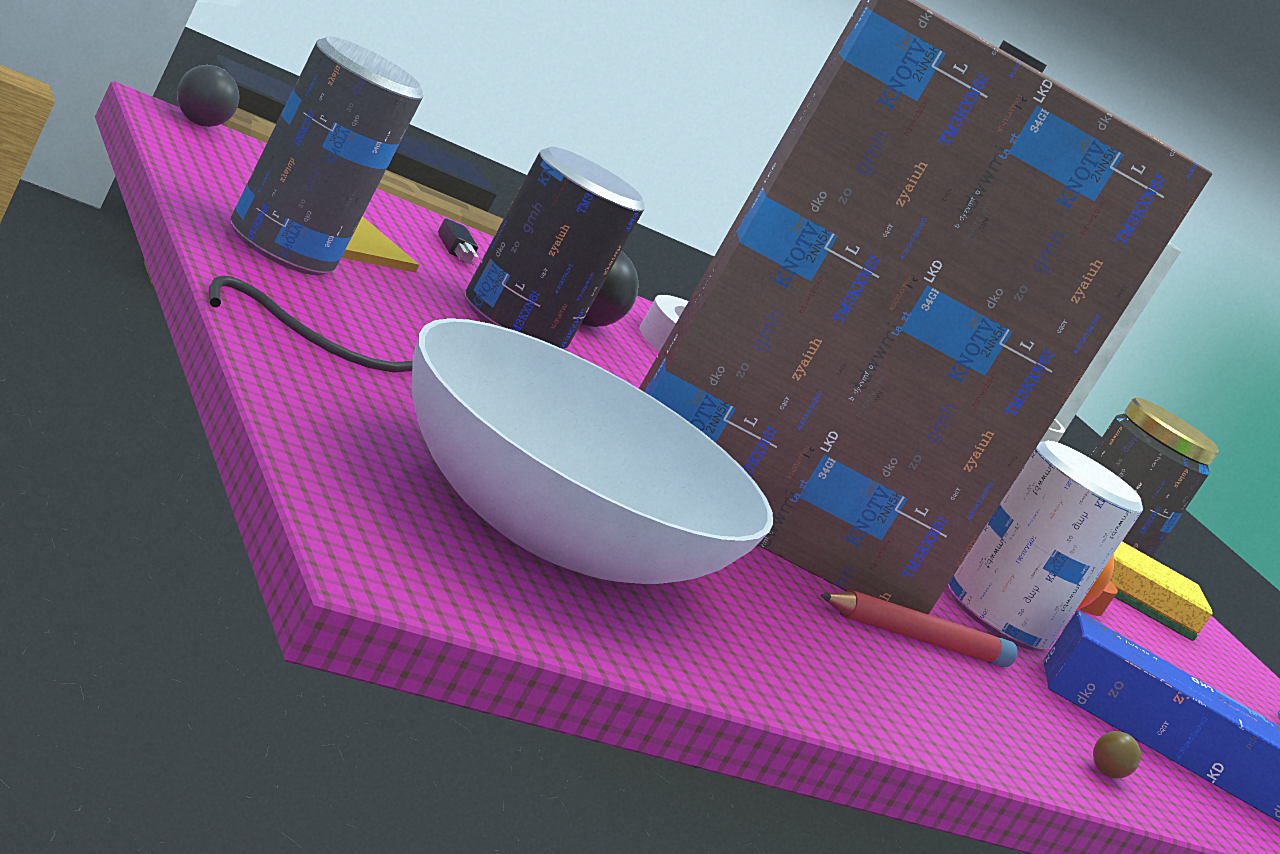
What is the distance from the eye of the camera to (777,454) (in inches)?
41.58

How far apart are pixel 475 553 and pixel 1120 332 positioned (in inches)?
141.90

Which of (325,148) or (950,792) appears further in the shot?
(325,148)

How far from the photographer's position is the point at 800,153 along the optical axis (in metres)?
1.005

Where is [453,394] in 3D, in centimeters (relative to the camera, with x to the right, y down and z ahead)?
(-8.2, -1.4, 84.6)

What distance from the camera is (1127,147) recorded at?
3.291 feet

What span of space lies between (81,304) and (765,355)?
2.474 m

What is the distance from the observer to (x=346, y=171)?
1.066m

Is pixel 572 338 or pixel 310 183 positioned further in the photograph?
pixel 572 338

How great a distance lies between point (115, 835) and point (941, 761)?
133.4 centimetres

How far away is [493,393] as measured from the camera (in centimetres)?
97.9

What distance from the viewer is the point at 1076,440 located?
697.8cm

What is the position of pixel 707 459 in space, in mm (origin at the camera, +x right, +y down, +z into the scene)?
(35, 17, 988)

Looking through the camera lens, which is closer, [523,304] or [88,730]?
[523,304]

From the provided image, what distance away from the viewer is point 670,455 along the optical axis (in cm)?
99.7

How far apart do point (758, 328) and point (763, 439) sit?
0.207ft

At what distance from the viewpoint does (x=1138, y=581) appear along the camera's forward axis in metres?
1.382
